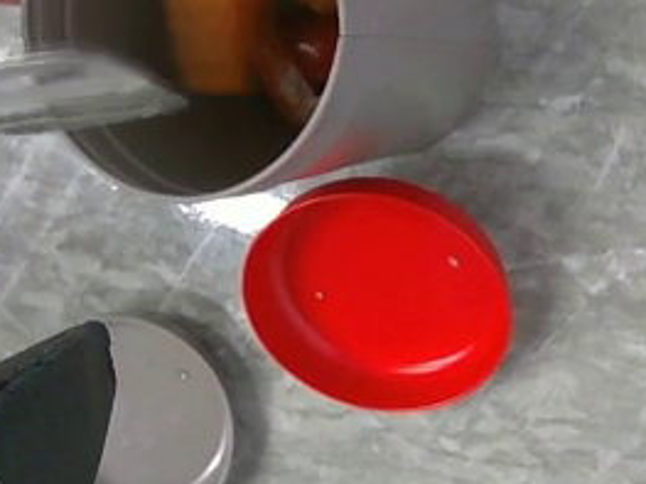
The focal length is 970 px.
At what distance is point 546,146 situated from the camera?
0.391 meters

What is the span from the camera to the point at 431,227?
0.394 meters

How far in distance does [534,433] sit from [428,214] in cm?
12.0

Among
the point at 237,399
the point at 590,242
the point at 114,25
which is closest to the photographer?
the point at 114,25

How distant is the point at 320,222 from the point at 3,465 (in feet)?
0.967

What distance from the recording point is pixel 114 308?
0.500m

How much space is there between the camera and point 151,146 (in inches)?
12.62

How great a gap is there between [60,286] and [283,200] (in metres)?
0.140

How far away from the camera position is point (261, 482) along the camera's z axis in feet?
1.578

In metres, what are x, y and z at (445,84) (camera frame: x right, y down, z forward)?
(0.045, -0.057, 0.349)

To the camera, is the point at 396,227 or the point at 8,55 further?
the point at 8,55

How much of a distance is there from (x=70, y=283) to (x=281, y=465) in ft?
0.472

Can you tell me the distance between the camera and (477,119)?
15.79 inches

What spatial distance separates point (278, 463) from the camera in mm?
475

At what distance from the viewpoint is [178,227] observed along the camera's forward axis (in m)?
0.474

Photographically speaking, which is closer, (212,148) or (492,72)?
(212,148)

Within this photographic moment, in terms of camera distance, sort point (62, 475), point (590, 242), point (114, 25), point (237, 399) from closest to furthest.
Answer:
1. point (62, 475)
2. point (114, 25)
3. point (590, 242)
4. point (237, 399)

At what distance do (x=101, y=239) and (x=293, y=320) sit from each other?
4.86 inches

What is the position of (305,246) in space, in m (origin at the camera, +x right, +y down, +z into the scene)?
(-0.007, 0.002, 0.415)

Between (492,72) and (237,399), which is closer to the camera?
(492,72)

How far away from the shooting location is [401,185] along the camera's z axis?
372 millimetres

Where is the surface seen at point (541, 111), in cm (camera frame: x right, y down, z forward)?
(9.0, -5.3, 38.9)

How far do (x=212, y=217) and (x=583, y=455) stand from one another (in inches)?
7.94
